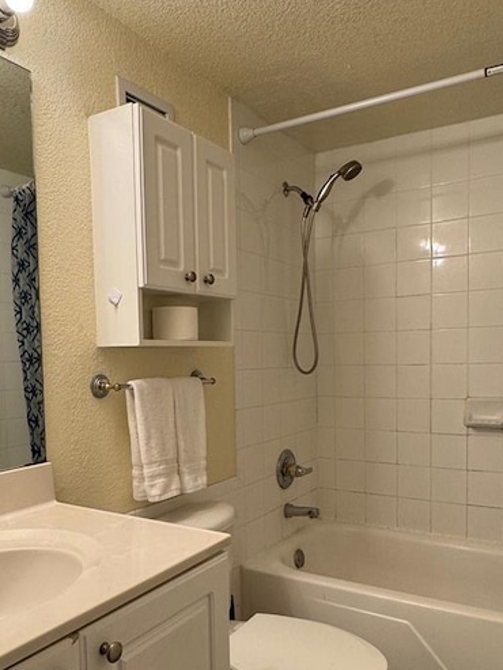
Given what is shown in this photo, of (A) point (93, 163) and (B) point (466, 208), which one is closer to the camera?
(A) point (93, 163)

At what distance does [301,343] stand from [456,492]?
971mm

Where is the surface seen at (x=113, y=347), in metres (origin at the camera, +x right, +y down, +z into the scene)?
(-0.40, 0.04, 1.60)

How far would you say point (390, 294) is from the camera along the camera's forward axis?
2638 mm

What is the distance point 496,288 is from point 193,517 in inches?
62.9

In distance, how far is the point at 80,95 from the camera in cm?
160

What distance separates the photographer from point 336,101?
2.33 metres

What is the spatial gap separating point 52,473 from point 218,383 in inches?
30.5

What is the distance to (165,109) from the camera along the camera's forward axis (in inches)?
74.1

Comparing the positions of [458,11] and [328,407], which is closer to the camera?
[458,11]

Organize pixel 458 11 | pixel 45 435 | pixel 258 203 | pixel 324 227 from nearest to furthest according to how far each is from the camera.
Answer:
pixel 45 435
pixel 458 11
pixel 258 203
pixel 324 227

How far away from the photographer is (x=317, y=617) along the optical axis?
1.96 metres

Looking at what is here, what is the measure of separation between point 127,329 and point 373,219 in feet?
5.13

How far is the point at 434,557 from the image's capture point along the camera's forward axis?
7.84ft

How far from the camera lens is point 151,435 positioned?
5.26ft

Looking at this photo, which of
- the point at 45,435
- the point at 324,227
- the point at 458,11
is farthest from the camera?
the point at 324,227

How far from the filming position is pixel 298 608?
2.00 meters

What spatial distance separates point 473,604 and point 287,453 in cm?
102

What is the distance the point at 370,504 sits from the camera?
2.62m

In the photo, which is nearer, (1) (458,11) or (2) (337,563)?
(1) (458,11)

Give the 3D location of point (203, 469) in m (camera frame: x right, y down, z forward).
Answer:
(-0.16, 0.44, 1.75)

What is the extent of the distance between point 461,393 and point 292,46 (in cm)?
152

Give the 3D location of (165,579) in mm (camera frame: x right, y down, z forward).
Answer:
(-151, 429, 929)
